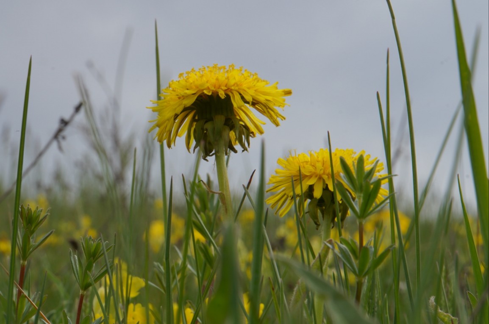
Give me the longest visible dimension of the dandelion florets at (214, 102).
End to end, the dandelion florets at (214, 102) spans about 4.7 cm.
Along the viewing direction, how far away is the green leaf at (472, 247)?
Measured from the camera, the green leaf at (472, 247) is 18.9 cm away.
